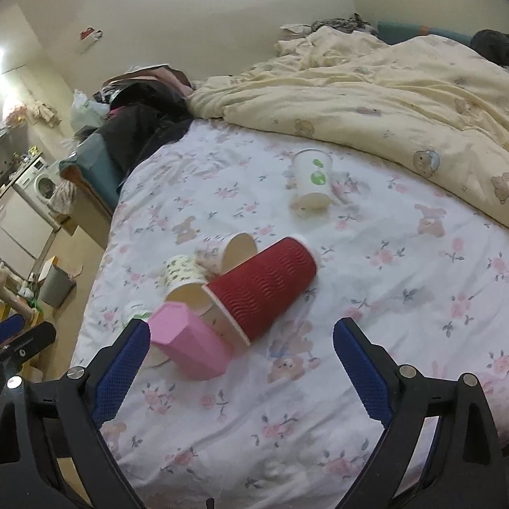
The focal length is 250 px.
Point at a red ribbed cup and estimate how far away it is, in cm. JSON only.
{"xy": [256, 291], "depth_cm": 25.4}
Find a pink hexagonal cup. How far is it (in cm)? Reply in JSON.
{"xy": [180, 334], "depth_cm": 22.2}
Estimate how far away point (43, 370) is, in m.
1.045
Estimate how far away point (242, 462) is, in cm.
18.3
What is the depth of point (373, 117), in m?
0.377
